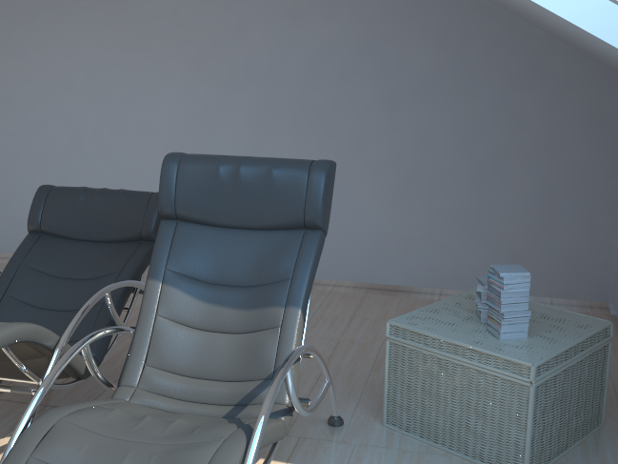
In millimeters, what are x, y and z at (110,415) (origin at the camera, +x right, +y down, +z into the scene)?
(-659, 610, 2828)

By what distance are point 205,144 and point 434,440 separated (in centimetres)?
307

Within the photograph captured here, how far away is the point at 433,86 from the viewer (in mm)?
5583

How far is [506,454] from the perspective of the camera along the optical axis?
3490mm

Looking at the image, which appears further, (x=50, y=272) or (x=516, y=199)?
(x=516, y=199)

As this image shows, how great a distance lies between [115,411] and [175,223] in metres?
0.97

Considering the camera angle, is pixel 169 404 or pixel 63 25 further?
pixel 63 25

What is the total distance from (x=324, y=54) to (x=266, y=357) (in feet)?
9.82

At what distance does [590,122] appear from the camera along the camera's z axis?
5.41m

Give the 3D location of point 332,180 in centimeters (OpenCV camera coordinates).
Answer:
(10, -22, 352)

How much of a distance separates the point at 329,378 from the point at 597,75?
9.60ft

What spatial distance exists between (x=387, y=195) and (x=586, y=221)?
1324 mm

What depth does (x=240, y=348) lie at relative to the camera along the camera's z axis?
331cm

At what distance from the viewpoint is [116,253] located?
13.8ft

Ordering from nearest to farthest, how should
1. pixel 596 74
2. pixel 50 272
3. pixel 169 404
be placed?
pixel 169 404 → pixel 50 272 → pixel 596 74

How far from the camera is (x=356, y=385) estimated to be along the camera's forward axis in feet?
14.3

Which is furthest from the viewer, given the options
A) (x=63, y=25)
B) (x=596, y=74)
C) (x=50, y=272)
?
(x=63, y=25)

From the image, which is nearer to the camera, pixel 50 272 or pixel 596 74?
pixel 50 272

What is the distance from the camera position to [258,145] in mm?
5954

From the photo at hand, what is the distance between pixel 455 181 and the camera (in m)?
5.69

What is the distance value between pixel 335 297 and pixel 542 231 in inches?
57.3

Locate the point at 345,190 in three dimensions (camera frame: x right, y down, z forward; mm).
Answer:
(252, -293, 5882)

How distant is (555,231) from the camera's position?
18.4ft
